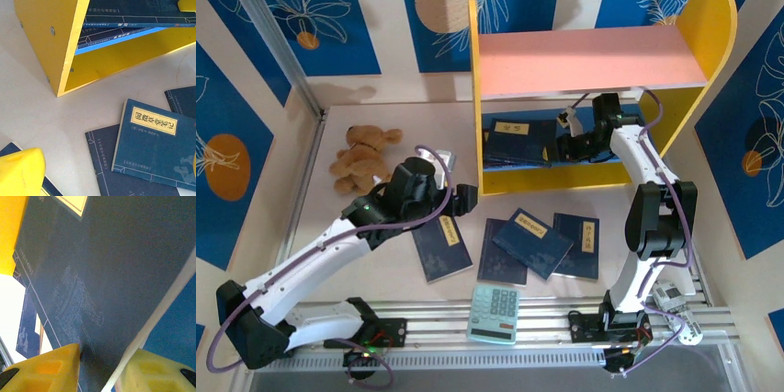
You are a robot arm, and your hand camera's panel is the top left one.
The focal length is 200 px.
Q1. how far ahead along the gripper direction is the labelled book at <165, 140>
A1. Something like 20.9 cm.

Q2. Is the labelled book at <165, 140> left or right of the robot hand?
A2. That's right.

